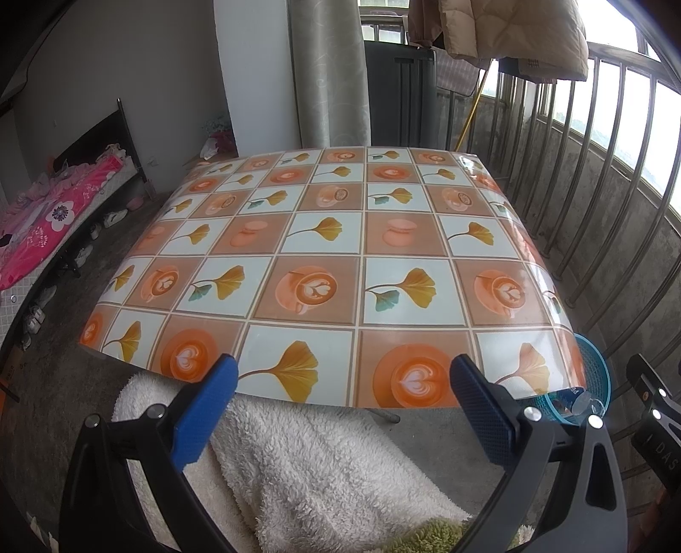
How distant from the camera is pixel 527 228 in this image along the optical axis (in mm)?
1112

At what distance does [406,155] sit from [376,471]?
0.554 meters

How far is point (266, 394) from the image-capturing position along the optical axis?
18.4 centimetres

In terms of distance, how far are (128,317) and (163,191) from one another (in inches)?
85.19

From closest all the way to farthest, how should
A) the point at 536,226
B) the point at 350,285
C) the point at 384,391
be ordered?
1. the point at 384,391
2. the point at 350,285
3. the point at 536,226

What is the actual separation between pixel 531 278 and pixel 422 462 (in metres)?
0.501

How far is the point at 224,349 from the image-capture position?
0.686ft

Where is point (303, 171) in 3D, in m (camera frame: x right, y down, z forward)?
(-0.073, -0.224, 0.469)

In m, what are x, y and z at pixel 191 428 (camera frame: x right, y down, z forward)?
(-0.047, 0.045, 0.064)

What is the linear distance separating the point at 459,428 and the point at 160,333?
2.181 ft

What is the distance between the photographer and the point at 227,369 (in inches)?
3.89

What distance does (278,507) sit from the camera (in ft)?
0.451

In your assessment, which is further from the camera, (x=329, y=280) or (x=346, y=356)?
(x=329, y=280)

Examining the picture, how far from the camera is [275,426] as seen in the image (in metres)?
0.177

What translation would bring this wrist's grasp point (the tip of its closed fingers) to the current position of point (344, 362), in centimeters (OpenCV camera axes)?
(0.3, 2.4, 6.6)

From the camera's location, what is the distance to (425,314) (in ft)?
0.733

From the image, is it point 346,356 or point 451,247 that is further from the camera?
point 451,247

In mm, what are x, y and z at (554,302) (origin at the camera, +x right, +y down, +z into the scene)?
(239, 18, 220)

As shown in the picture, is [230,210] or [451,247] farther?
[230,210]

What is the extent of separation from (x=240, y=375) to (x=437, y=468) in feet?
1.837

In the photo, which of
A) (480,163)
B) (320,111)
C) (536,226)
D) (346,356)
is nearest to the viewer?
(346,356)

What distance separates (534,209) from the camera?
41.13 inches

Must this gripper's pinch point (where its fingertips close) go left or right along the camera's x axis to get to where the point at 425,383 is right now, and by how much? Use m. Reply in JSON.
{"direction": "right", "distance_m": 0.064}

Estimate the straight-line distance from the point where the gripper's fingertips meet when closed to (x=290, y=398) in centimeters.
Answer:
8.0

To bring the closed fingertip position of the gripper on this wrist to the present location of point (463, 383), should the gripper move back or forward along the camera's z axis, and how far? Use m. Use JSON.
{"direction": "back", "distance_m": 0.041}

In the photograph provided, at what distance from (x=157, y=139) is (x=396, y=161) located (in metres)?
2.029

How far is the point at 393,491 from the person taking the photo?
0.475 feet
